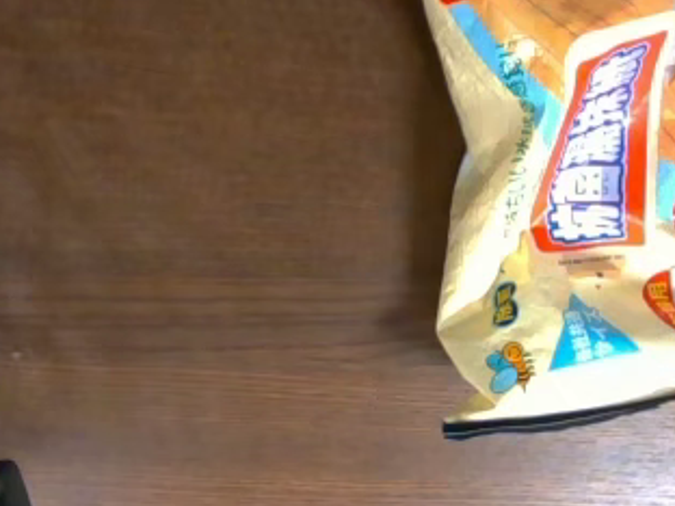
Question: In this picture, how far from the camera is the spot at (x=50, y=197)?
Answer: The spot at (x=50, y=197) sits about 10.9 inches away.

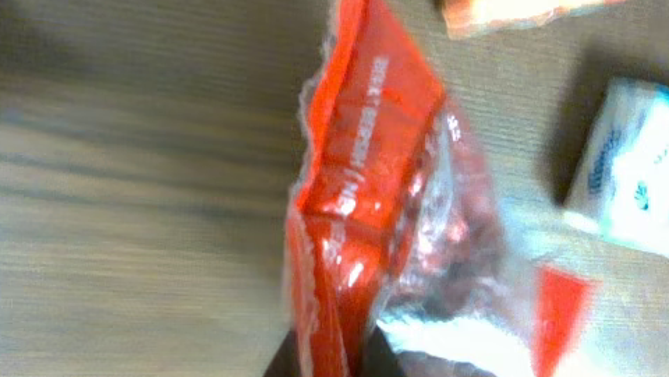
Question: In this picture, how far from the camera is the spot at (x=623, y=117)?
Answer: The spot at (x=623, y=117) sits about 6.5 inches away.

